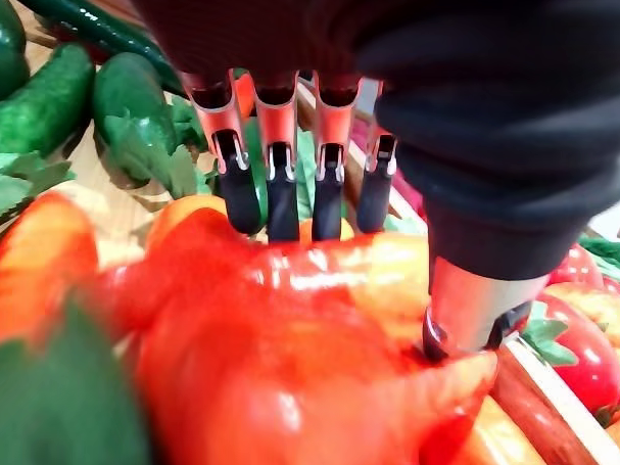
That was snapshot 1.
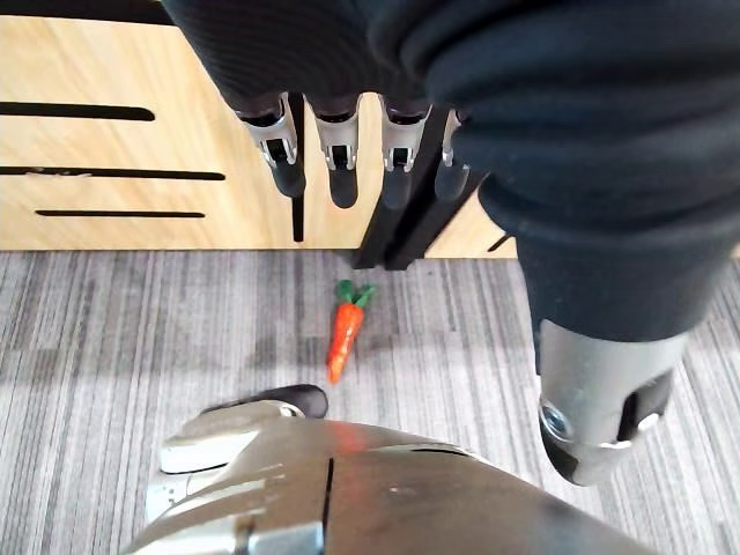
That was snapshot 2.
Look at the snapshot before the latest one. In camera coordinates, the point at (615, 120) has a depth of 4.6cm.
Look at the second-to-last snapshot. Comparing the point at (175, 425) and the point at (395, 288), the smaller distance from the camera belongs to the point at (175, 425).
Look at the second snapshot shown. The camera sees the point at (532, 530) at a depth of 11.3cm.
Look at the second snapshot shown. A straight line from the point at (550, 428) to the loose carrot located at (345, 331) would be 58.6cm long.
